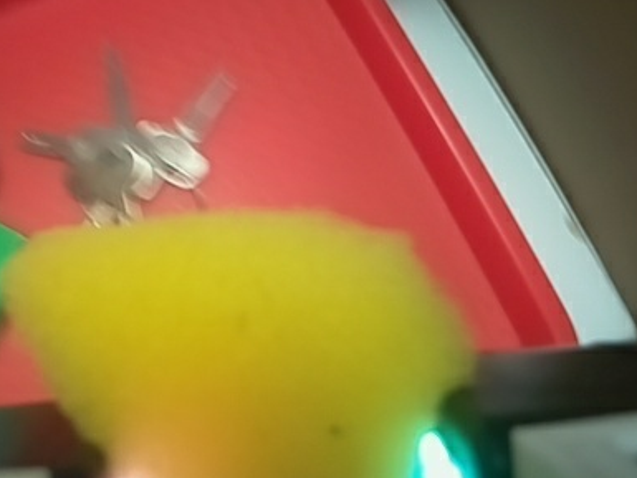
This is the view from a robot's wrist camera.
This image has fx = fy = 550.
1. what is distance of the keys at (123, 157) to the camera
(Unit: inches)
It's roughly 8.9 in from the lens.
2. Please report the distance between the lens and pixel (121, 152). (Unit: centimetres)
Pixel (121, 152) sits about 22.7 cm away.
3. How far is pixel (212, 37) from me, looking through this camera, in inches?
9.8 in, roughly.
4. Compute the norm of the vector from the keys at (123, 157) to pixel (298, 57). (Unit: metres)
Roughly 0.094 m.
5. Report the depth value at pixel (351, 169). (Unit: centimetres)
Around 24.8 cm.
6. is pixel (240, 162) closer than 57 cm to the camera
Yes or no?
Yes
